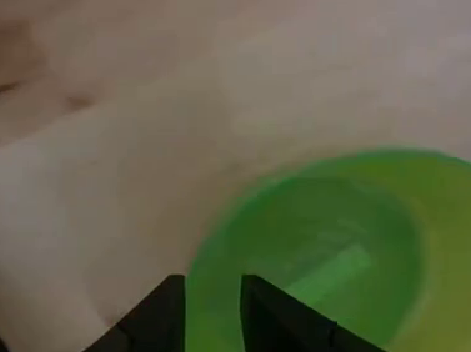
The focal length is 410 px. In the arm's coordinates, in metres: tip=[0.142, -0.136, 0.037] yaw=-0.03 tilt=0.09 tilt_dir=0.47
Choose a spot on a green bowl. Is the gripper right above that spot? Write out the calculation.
Green bowl: at (365, 291)
Where the gripper would land: (194, 231)
Error right in the picture: about 0.066 m
Error up in the picture: about -0.021 m
Picture right, in the arm's axes = (cos(yaw), sin(yaw)) = (cos(-0.03), sin(-0.03)) = (1.000, -0.030)
Picture up, in the arm's axes = (-sin(yaw), cos(yaw)) = (0.030, 1.000)
Move = error right * picture right + error up * picture up = 0.066 * (1.000, -0.030) + (-0.021) * (0.030, 1.000) = (0.065, -0.023) m
New position = tip + move = (0.142, -0.136) + (0.065, -0.023) = (0.207, -0.159) m
Length of the move = sqrt(0.065^2 + (-0.023)^2) = 0.069 m
Lined up (within 0.02 m)? 0.069 >= 0.02, so no
